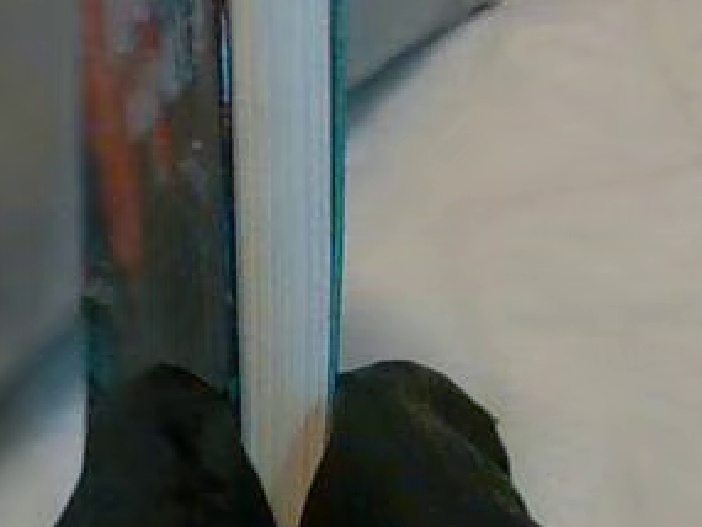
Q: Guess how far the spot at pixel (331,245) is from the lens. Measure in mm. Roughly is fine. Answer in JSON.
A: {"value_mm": 86}
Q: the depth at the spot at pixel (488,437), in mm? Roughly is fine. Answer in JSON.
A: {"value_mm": 83}
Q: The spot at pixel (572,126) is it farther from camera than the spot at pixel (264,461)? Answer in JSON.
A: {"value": true}
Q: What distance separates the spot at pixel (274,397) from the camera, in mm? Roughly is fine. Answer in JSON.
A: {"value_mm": 82}
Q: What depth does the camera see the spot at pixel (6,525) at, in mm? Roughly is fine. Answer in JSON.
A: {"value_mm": 291}
